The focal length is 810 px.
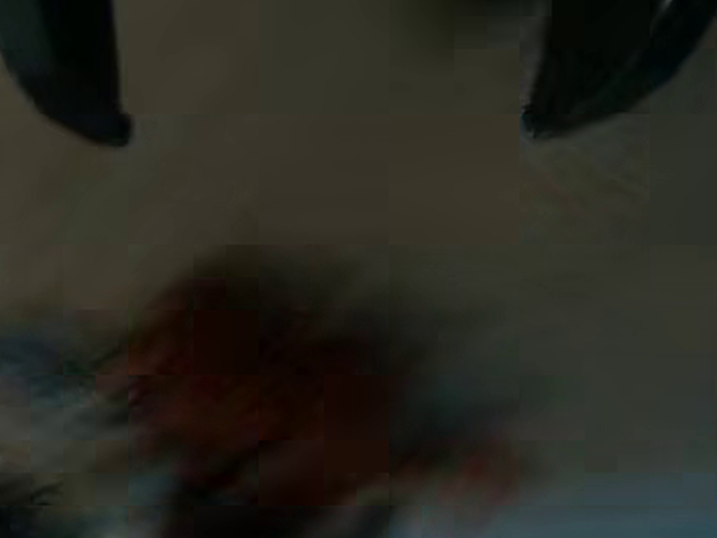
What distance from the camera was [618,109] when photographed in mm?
96

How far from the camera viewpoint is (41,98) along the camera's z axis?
8.2 cm

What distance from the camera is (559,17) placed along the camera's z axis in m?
0.101

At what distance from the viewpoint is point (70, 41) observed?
0.254 feet
